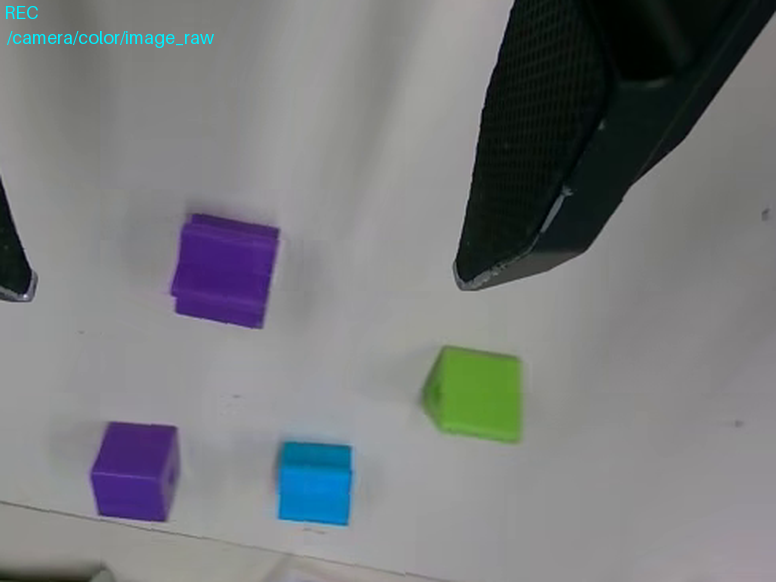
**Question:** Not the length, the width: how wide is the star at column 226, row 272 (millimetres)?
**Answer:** Approximately 28 millimetres.

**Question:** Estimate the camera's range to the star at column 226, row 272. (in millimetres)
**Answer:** Depth: 187 millimetres.

